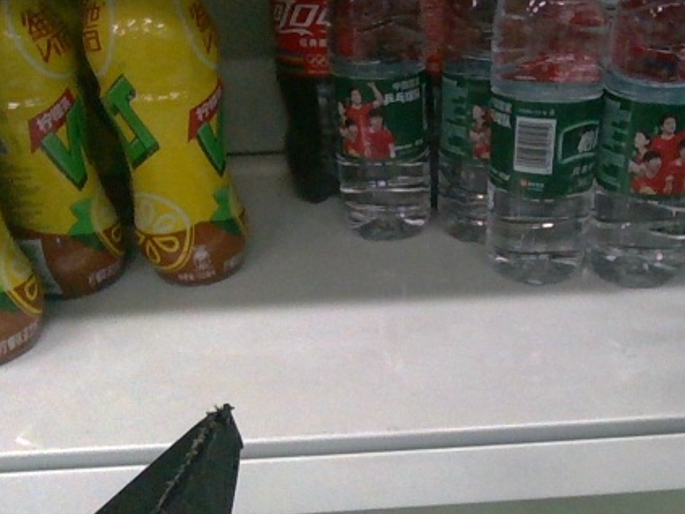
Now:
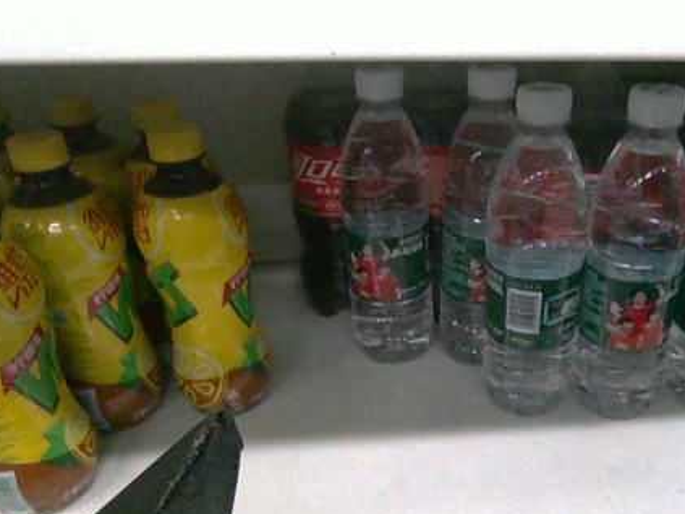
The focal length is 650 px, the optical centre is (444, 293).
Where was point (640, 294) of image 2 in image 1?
[670, 120]
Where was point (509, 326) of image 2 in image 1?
[517, 167]
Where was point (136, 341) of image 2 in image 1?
[91, 189]
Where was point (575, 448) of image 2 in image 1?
[593, 313]
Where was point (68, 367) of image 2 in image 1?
[9, 209]
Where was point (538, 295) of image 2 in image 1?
[551, 124]
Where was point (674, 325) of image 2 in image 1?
out of view
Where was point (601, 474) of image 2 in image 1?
[624, 336]
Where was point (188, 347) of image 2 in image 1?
[149, 194]
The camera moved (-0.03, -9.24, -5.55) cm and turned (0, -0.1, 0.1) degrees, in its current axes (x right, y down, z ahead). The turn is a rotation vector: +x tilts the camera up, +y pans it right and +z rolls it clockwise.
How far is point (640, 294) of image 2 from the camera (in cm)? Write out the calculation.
In image 1: (670, 120)
Lens distortion: small
Corrected for the turn = (670, 120) rotated by (0, 0.1, -0.1) degrees = (671, 119)
Disparity in y = 119 - 294 = -175 px
Pixels from centre = 119 - 293 = -174 px
Depth = (focal length × move down - pixels from centre × move ahead) / disparity = (650 × (-9.24) - (-174) × (-5.55)) / (-175) = (-6006 - 965.7) / (-175) = -6971.7 / (-175) = 39.8 cm
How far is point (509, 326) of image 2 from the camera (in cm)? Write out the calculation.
In image 1: (517, 167)
Lens distortion: small
Corrected for the turn = (517, 167) rotated by (0, 0.1, -0.1) degrees = (518, 167)
Disparity in y = 167 - 326 = -159 px
Pixels from centre = 167 - 293 = -126 px
Depth = (focal length × move down - pixels from centre × move ahead) / disparity = (650 × (-9.24) - (-126) × (-5.55)) / (-159) = (-6006 - 699.3) / (-159) = -6705.3 / (-159) = 42.2 cm
